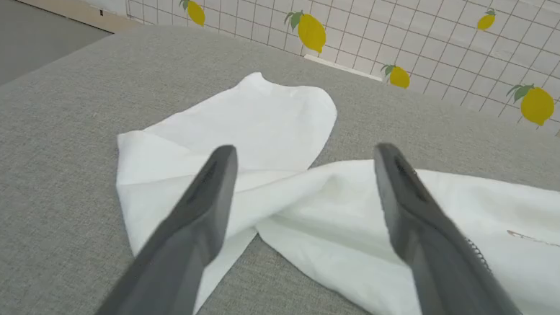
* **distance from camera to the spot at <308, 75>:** 0.396 metres.
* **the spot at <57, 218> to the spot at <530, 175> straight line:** 0.370 metres.
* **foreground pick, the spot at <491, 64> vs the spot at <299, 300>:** The spot at <299, 300>.
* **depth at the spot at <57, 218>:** 0.211 metres.
